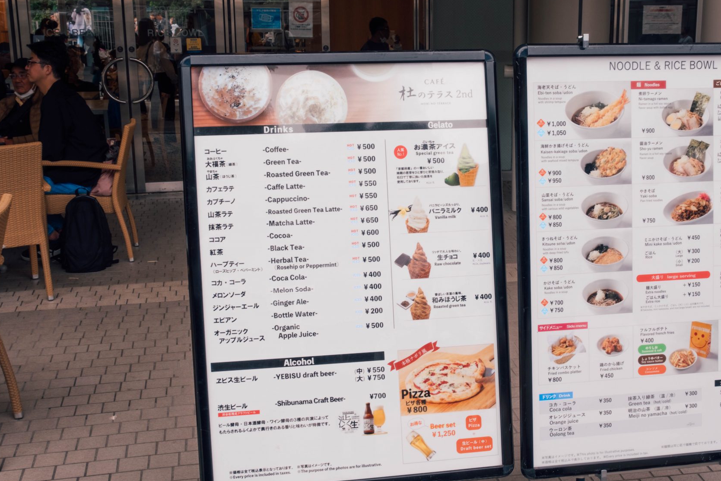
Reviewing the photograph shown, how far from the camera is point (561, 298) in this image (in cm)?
251

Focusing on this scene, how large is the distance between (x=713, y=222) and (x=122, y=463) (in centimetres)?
240

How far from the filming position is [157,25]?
910cm

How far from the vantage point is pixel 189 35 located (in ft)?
30.3

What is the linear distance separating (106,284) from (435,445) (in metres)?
4.11

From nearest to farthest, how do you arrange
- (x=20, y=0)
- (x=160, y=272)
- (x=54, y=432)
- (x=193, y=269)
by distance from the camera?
(x=193, y=269), (x=54, y=432), (x=160, y=272), (x=20, y=0)

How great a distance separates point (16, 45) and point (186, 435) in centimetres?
635

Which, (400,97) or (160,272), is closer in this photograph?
(400,97)

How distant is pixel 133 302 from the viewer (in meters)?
5.63

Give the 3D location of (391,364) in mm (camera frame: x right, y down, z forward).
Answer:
(90, 353, 2476)

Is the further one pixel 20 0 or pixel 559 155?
pixel 20 0

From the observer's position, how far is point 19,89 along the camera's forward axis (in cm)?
728

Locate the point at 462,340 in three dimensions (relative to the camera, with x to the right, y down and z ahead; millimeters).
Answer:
(294, 287, 2488)

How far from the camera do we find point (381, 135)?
2.44 metres

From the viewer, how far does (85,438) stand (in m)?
3.74

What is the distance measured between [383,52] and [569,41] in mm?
5335

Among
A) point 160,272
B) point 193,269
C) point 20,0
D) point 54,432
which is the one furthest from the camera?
point 20,0

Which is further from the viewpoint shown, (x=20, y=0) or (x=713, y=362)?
(x=20, y=0)

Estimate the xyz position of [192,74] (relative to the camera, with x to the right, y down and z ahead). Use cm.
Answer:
(-45, -45, 238)

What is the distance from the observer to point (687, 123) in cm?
251

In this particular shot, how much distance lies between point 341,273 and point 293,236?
169 mm

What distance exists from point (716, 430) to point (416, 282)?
1.05 meters

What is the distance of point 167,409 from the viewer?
401cm
